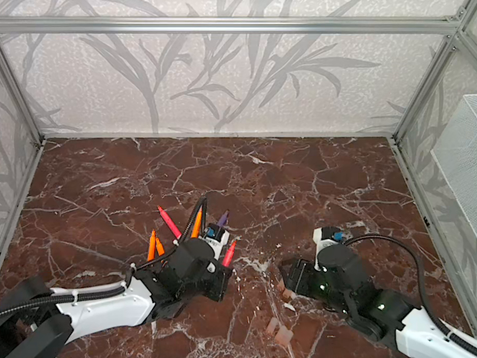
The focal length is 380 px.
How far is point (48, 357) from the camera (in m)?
0.451
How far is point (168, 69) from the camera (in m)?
1.095
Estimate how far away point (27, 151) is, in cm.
123.7
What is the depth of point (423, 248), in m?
0.984
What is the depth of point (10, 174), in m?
1.126
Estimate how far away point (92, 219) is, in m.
1.046
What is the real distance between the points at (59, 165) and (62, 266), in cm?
34.6
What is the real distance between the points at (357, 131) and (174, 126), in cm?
61.8
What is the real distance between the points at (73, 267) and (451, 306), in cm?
91.2
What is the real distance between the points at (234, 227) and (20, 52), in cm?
75.1
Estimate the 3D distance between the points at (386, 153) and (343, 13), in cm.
47.8
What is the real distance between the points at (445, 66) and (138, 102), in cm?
87.9
